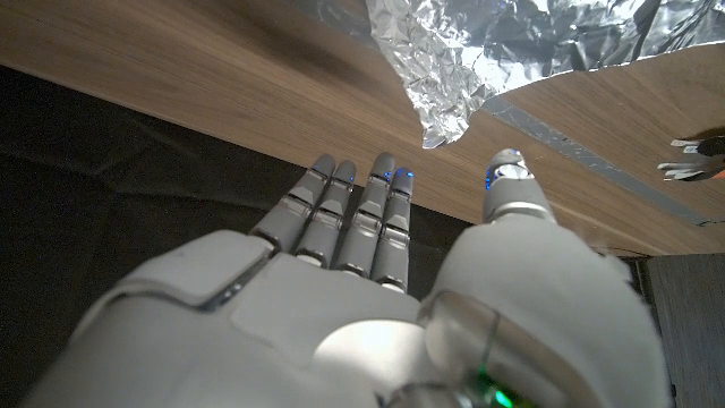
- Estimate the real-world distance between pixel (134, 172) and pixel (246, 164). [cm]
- 13.7 cm
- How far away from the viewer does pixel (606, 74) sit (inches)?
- 7.5 in
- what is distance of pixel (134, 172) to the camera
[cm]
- 33.8 cm
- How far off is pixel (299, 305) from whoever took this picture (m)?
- 0.061 m
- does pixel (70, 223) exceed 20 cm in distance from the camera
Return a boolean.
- true
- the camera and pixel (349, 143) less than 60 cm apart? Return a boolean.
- true
